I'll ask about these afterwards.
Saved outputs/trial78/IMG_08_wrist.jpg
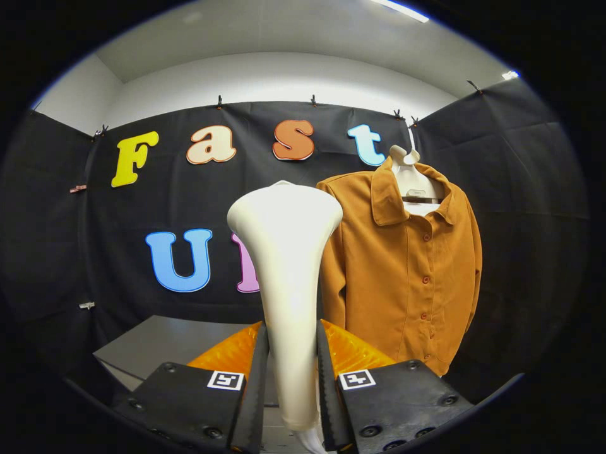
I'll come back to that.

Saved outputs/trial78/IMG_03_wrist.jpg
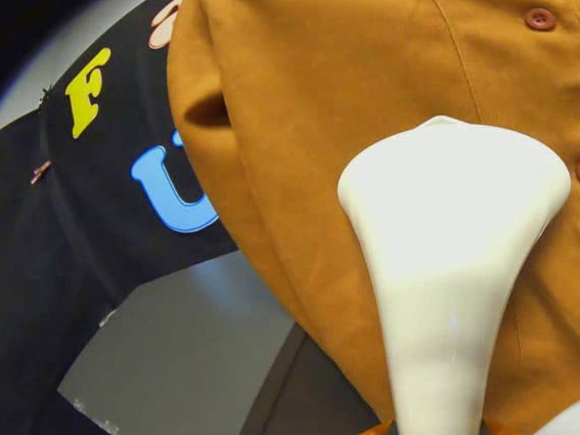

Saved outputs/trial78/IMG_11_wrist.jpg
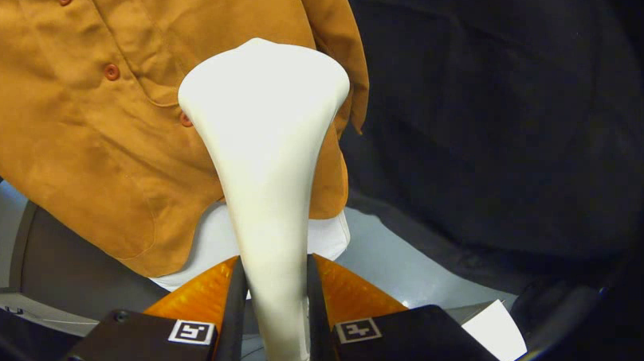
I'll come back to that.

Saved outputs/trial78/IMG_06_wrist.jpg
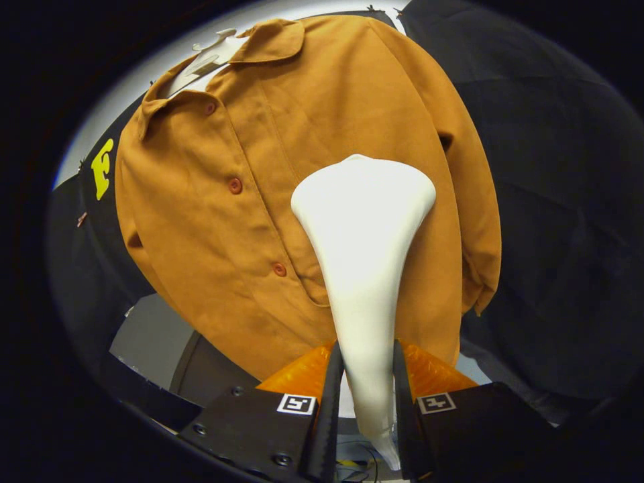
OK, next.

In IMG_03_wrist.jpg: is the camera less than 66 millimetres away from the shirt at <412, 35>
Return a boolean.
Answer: false
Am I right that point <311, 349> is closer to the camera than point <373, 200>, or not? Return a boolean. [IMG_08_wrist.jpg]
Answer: true
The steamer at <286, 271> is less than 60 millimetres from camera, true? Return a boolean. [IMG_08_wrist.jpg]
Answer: false
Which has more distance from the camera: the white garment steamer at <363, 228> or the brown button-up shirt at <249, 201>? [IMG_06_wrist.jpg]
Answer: the brown button-up shirt
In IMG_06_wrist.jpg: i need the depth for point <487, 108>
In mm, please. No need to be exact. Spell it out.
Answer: three hundred sixty-three millimetres
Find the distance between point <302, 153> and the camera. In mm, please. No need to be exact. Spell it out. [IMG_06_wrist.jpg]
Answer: one hundred seventy-two millimetres
